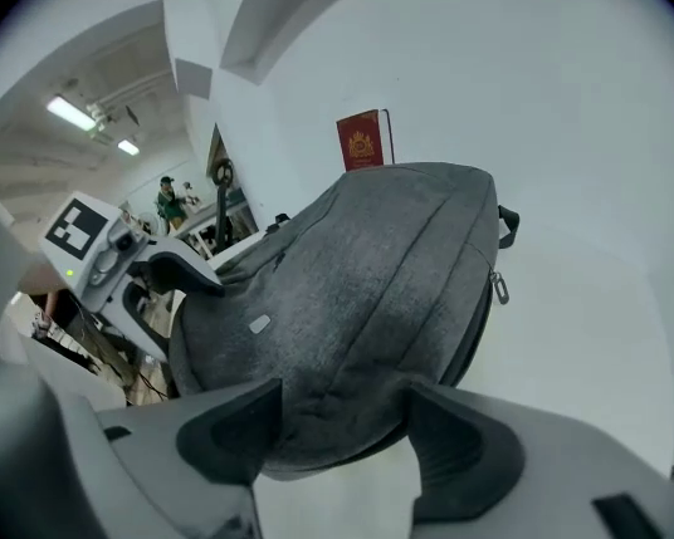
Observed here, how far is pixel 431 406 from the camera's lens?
0.193ft

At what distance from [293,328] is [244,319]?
53mm

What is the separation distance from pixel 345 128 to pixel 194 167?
4992 millimetres

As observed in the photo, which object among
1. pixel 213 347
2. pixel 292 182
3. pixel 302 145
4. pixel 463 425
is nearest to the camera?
pixel 463 425

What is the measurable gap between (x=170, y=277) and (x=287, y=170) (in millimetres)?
938

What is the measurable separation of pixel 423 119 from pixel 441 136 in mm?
56

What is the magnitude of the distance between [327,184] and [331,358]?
0.765m

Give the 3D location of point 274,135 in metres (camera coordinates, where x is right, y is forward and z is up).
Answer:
(-0.317, 0.851, 0.691)

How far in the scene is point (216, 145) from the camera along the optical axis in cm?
186.2

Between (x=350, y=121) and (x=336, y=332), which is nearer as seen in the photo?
(x=336, y=332)

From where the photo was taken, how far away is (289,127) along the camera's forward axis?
0.728m

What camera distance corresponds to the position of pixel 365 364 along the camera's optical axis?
0.099 meters

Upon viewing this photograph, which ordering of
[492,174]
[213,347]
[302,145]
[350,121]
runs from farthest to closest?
[302,145] > [350,121] > [492,174] > [213,347]

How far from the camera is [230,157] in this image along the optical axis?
101.9 cm

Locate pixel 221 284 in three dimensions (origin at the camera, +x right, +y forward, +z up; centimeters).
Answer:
(-12.4, 18.8, -1.5)

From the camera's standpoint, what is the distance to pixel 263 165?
892 mm

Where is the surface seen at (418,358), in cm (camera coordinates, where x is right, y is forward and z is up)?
(4.6, 9.6, -5.0)

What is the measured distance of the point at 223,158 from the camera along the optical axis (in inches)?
41.44

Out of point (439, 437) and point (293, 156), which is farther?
point (293, 156)

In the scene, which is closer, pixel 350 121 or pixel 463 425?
pixel 463 425

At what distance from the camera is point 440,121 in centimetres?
31.0

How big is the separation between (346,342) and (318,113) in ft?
2.416

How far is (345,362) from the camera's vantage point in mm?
102
